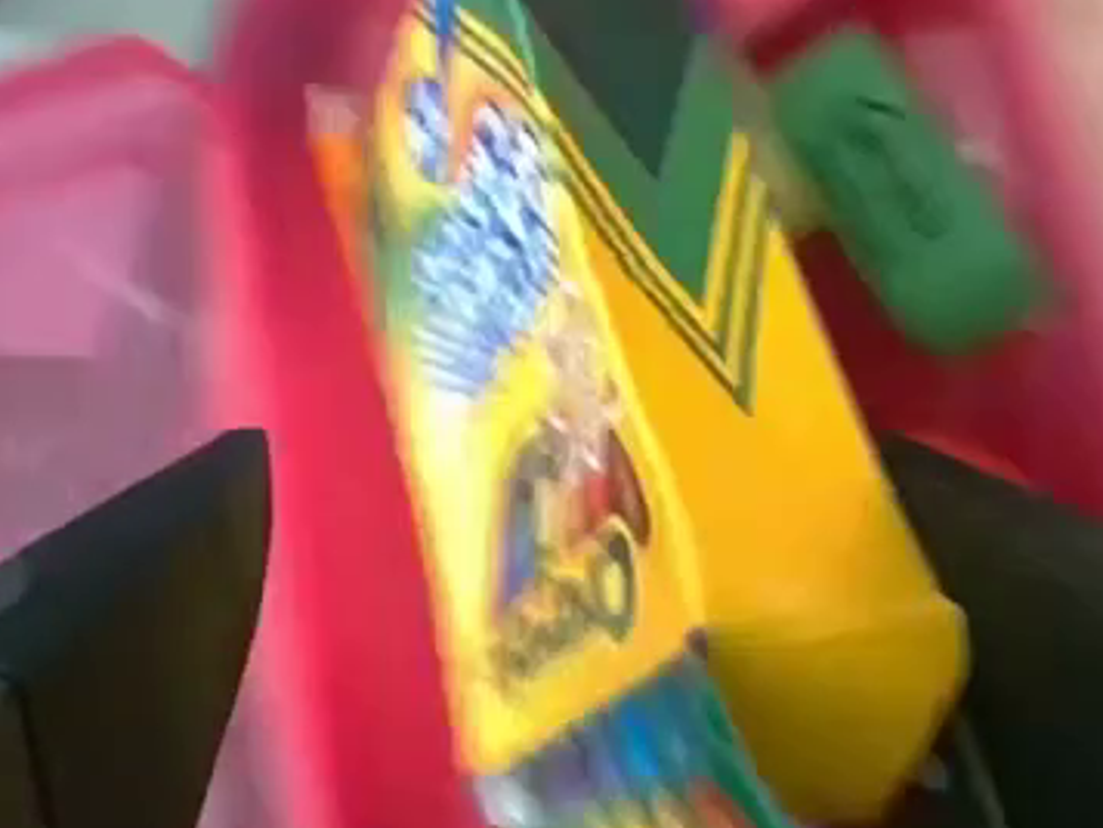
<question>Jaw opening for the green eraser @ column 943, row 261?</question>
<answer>That'd be about 2.0 cm.</answer>
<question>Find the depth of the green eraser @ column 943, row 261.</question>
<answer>Roughly 14.2 cm.</answer>
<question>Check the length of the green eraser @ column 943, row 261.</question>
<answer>I'd say 5.2 cm.</answer>
